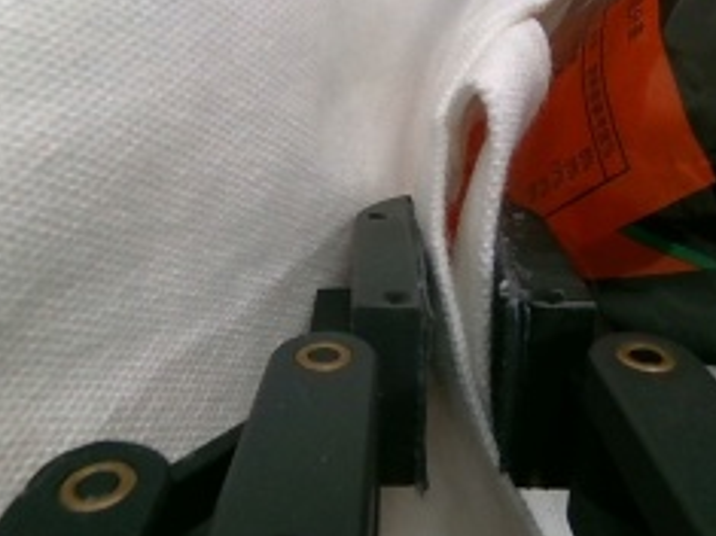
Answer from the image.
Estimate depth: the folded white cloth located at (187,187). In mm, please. 97 mm.
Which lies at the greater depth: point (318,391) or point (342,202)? Point (342,202).
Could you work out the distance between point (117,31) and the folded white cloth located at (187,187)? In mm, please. 23 mm.
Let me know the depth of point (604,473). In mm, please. 72 mm.
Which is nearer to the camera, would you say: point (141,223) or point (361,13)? Point (141,223).
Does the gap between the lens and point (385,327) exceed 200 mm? No.
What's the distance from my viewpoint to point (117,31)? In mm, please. 89 mm.
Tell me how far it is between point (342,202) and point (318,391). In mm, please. 63 mm.
